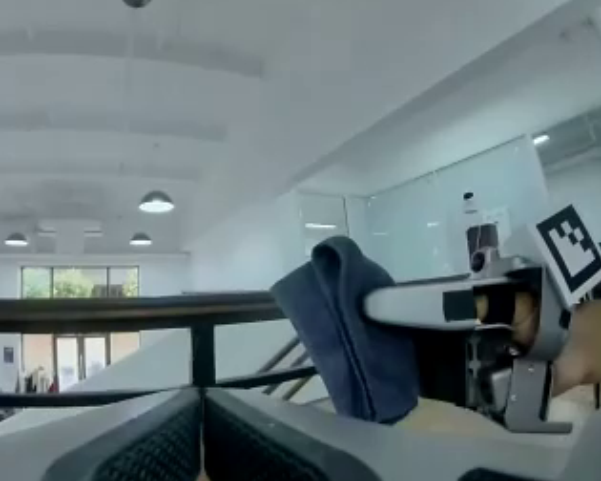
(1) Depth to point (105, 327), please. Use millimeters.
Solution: The depth is 522 millimeters.
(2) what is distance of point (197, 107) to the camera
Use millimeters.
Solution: It's 4452 millimeters away.
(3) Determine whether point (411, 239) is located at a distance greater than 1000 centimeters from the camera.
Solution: No
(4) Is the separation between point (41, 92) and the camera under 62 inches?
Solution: No
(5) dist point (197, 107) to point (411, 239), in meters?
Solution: Estimated: 4.369 meters.
